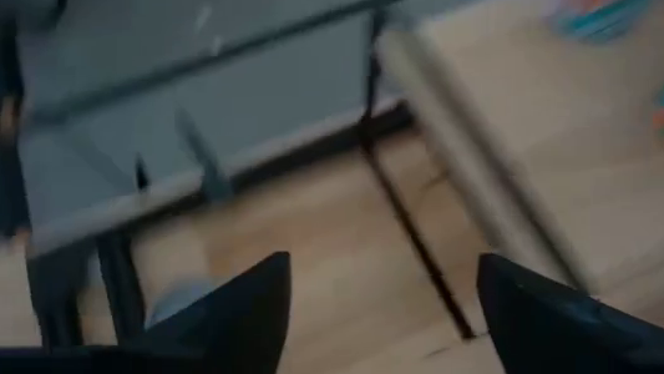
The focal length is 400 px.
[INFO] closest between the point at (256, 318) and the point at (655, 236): point at (256, 318)
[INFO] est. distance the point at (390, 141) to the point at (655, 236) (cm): 25
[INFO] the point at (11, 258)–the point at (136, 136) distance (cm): 118
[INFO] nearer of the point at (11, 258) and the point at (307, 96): point at (11, 258)
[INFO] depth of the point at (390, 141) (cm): 42
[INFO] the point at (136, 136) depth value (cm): 147
